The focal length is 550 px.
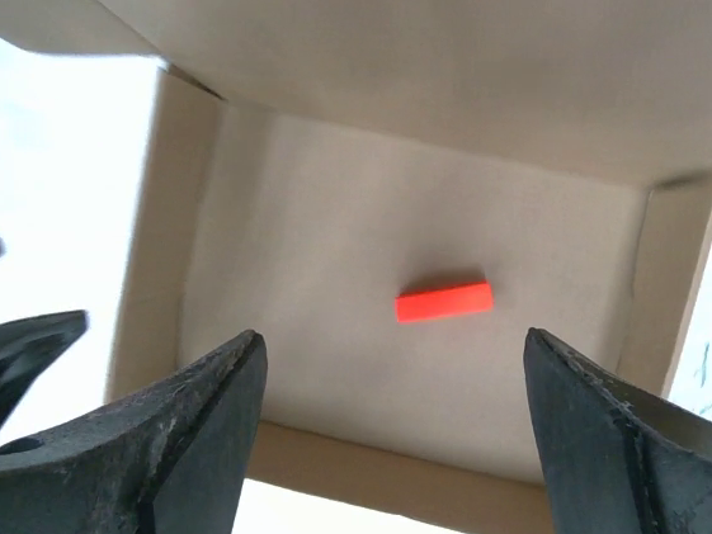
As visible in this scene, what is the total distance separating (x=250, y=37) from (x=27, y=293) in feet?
0.769

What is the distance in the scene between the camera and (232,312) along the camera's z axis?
328mm

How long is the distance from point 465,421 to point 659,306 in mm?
123

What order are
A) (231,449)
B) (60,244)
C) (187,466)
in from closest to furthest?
(187,466) → (231,449) → (60,244)

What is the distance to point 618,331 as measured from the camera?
0.962 feet

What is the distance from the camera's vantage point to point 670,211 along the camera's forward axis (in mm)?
261

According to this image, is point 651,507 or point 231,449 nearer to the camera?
point 651,507

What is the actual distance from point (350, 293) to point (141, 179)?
123mm

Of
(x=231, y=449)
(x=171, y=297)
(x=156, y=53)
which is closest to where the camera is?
(x=231, y=449)

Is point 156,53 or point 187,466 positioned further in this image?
point 156,53

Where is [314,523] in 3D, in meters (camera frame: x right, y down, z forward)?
(-0.024, 0.153, 0.331)

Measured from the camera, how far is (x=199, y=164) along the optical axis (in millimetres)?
313

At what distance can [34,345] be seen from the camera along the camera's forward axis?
20.7 cm

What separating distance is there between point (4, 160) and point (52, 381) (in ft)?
0.444

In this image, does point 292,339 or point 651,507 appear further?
point 292,339

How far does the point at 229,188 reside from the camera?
12.72 inches

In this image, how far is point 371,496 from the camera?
27.6cm

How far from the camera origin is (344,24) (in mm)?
178

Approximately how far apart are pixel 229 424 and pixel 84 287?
263 mm

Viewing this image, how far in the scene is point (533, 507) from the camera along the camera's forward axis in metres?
0.286

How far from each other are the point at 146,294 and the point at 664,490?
26.6 cm

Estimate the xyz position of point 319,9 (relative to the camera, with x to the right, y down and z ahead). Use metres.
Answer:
(-0.011, -0.080, 0.172)

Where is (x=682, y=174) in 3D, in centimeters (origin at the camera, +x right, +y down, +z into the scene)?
(15.5, -4.4, 24.6)
